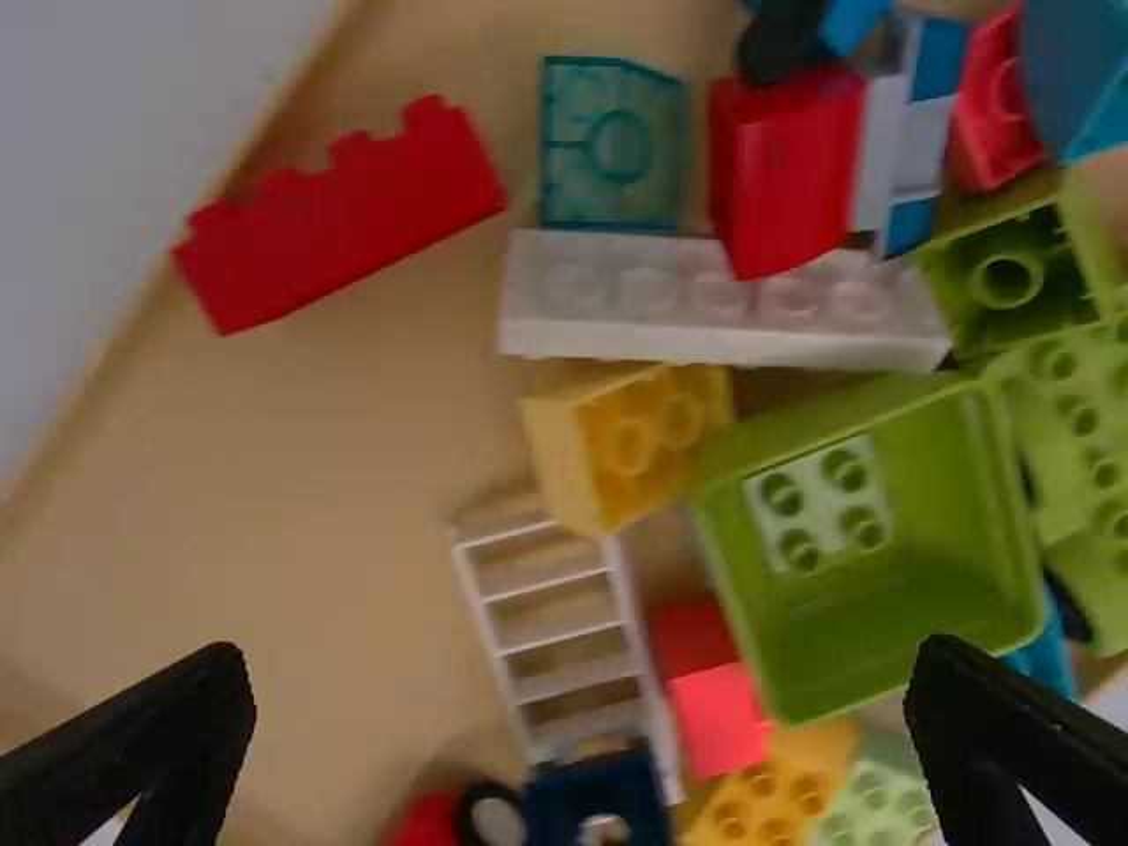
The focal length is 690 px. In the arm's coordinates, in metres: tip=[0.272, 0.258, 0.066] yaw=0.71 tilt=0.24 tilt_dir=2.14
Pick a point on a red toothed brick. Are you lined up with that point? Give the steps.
Red toothed brick: pixel (344, 221)
Going straight down, the gripper lands at: (572, 523)
Offset right in the image ~ -0.044 m
Offset up in the image ~ 0.065 m
Image right, in the arm's axes = (cos(yaw), sin(yaw)) = (cos(0.71), sin(0.71)) = (0.758, 0.652)
Image up, in the arm's axes = (-sin(yaw), cos(yaw)) = (-0.652, 0.758)
Move = offset right * image right + offset up * image up = -0.044 * (0.758, 0.652) + 0.065 * (-0.652, 0.758) = (-0.076, 0.021) m
Target = tip + move = (0.272, 0.258) + (-0.076, 0.021) = (0.196, 0.279) m
Distance to move = sqrt((-0.076)**2 + 0.021**2) = 0.079 m
Lined up (within 0.02 m)? 0.079 >= 0.02, so no
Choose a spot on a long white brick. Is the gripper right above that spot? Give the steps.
Long white brick: pixel (723, 304)
Going straight down, the gripper lands at: (572, 523)
Offset right in the image ~ 0.032 m
Offset up in the image ~ 0.049 m
Image right, in the arm's axes = (cos(yaw), sin(yaw)) = (cos(0.71), sin(0.71)) = (0.758, 0.652)
Image up, in the arm's axes = (-sin(yaw), cos(yaw)) = (-0.652, 0.758)
Move = offset right * image right + offset up * image up = 0.032 * (0.758, 0.652) + 0.049 * (-0.652, 0.758) = (-0.008, 0.058) m
Target = tip + move = (0.272, 0.258) + (-0.008, 0.058) = (0.264, 0.316) m
Distance to move = sqrt((-0.008)**2 + 0.058**2) = 0.059 m
Lined up (within 0.02 m)? 0.059 >= 0.02, so no
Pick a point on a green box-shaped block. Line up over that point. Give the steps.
Green box-shaped block: pixel (880, 545)
Going straight down, the gripper lands at: (572, 523)
Offset right in the image ~ 0.075 m
Offset up in the image ~ -0.010 m
Image right, in the arm's axes = (cos(yaw), sin(yaw)) = (cos(0.71), sin(0.71)) = (0.758, 0.652)
Image up, in the arm's axes = (-sin(yaw), cos(yaw)) = (-0.652, 0.758)
Move = offset right * image right + offset up * image up = 0.075 * (0.758, 0.652) + (-0.010) * (-0.652, 0.758) = (0.063, 0.041) m
Target = tip + move = (0.272, 0.258) + (0.063, 0.041) = (0.335, 0.299) m
Distance to move = sqrt(0.063**2 + 0.041**2) = 0.075 m
Already lined up (within 0.02 m)? 0.075 >= 0.02, so no
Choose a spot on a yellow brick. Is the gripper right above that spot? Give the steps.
Yellow brick: pixel (615, 448)
Going straight down, the gripper lands at: (572, 523)
Offset right in the image ~ 0.010 m
Offset up in the image ~ 0.018 m
Image right, in the arm's axes = (cos(yaw), sin(yaw)) = (cos(0.71), sin(0.71)) = (0.758, 0.652)
Image up, in the arm's axes = (-sin(yaw), cos(yaw)) = (-0.652, 0.758)
Move = offset right * image right + offset up * image up = 0.010 * (0.758, 0.652) + 0.018 * (-0.652, 0.758) = (-0.004, 0.020) m
Target = tip + move = (0.272, 0.258) + (-0.004, 0.020) = (0.268, 0.278) m
Distance to move = sqrt((-0.004)**2 + 0.020**2) = 0.02040 m
Lined up (within 0.02 m)? 0.02040 >= 0.02, so no
